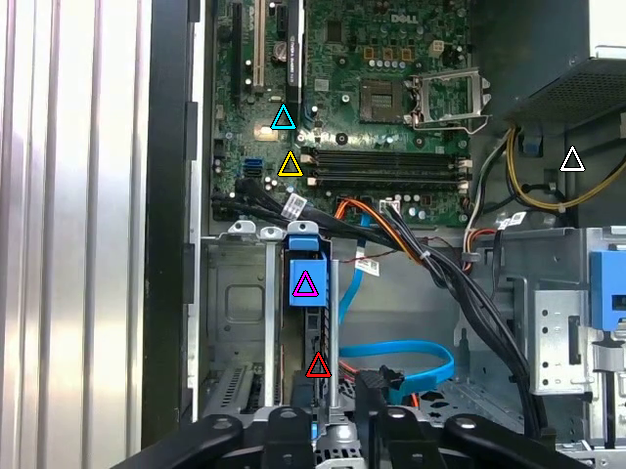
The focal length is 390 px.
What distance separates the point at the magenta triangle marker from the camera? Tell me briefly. Close to 0.219 m.
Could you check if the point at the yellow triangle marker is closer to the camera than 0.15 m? nope
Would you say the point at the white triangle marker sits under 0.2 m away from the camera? nope
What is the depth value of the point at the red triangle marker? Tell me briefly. Approximately 0.226 m.
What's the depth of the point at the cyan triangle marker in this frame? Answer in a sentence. It's about 0.363 m away.
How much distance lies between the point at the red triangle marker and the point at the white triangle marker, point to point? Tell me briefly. Around 0.339 m.
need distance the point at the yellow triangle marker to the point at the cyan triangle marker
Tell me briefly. 0.045 m or so.
